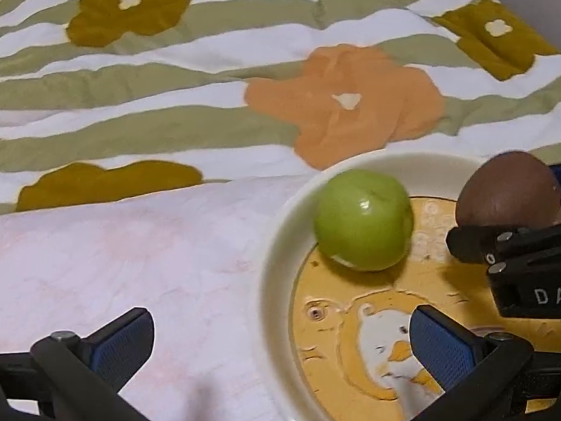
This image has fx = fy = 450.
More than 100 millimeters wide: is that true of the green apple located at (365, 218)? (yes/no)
no
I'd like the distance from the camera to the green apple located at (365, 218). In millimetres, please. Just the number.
217
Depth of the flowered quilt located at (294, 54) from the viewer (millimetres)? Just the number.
676
